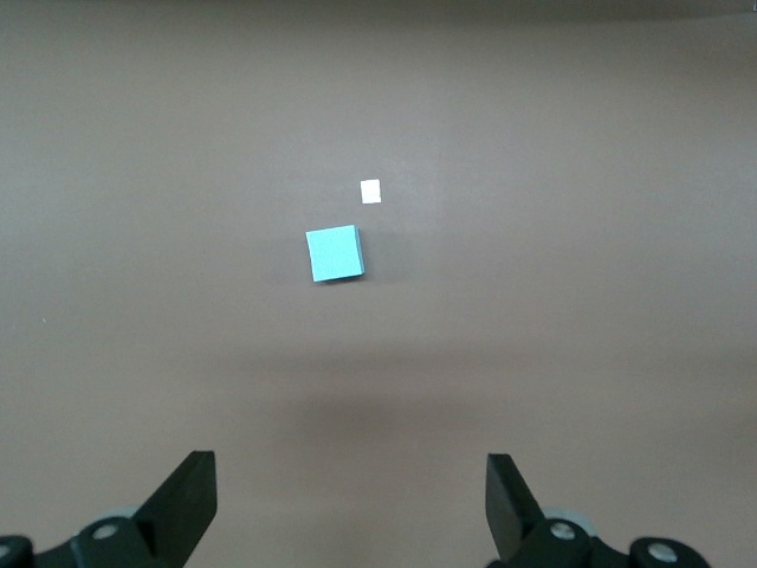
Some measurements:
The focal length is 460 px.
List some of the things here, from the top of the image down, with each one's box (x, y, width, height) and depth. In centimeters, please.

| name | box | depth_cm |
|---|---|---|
| white square | [361, 180, 20, 24] | 60.7 |
| cyan cube | [305, 225, 59, 57] | 55.5 |

